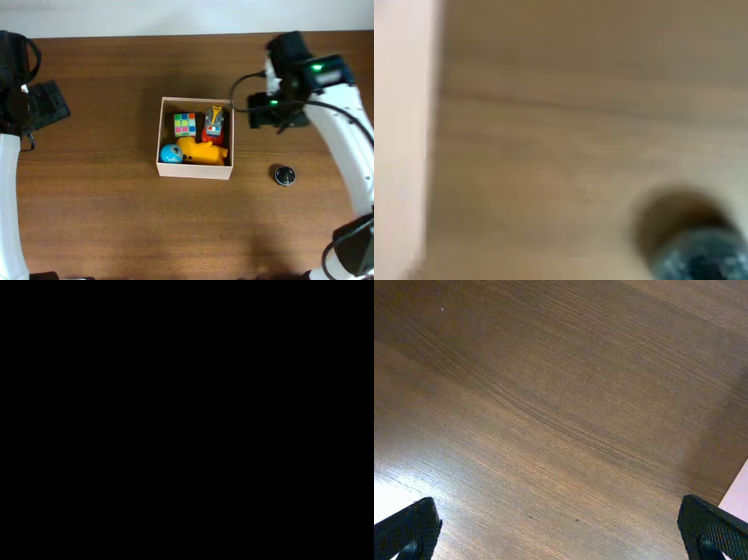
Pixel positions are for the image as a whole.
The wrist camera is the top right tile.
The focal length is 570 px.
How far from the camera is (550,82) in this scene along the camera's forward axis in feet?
0.914

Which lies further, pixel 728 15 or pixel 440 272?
pixel 440 272

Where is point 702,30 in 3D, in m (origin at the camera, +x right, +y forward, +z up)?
(0.066, 0.270, 0.052)

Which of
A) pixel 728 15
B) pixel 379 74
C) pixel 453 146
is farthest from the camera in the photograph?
pixel 453 146

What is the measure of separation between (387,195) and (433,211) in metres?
0.079

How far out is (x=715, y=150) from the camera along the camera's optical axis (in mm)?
285

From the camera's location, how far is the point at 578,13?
0.885 ft

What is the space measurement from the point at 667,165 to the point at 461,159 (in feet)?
0.343

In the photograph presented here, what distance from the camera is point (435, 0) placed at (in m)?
0.264

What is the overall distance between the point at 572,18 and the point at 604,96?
0.041 meters

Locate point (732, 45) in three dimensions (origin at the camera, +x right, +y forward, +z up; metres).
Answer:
(0.081, 0.272, 0.045)

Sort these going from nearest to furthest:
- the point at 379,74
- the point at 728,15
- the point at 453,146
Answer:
the point at 379,74 → the point at 728,15 → the point at 453,146

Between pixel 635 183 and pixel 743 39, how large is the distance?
87mm

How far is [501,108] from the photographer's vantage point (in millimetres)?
282

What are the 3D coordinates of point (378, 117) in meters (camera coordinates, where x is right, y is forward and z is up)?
(-0.064, 0.194, 0.008)

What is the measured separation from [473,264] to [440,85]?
0.099 metres

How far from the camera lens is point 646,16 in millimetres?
269

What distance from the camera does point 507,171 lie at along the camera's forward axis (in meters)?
0.291

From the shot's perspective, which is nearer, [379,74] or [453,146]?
[379,74]

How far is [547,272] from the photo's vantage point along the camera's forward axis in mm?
304

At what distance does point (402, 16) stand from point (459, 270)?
5.98 inches

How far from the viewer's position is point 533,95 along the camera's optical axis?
28.0 cm
